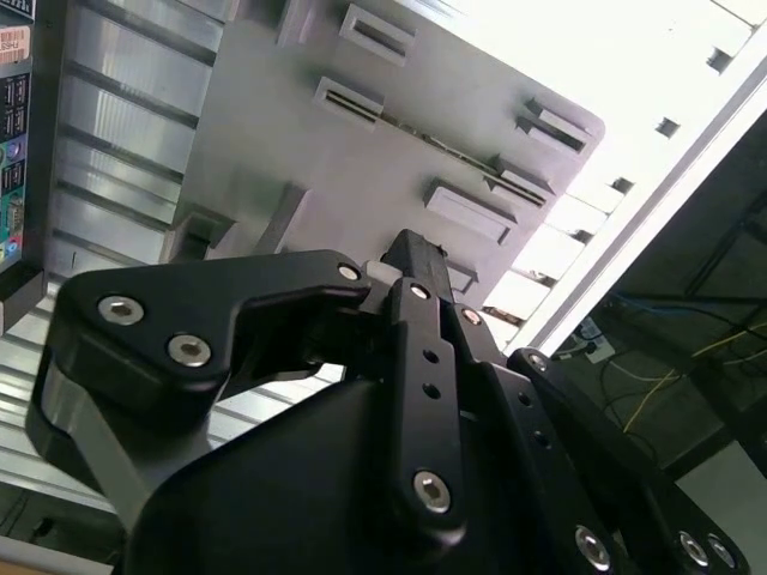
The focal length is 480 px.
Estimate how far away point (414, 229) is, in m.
0.310
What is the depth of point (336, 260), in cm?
12.3
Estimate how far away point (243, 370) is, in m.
0.101
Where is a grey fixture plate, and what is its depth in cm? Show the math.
Location: (265, 138)
Edge pixels: (205, 100), (562, 192)
Span in pixels = √((562 - 205)² + (192 - 100)²) = 369 px
Physical span ≈ 22.0 cm
Depth = focal length × physical span / span in pixels = 480 × 22.0 / 369 = 28.6 cm
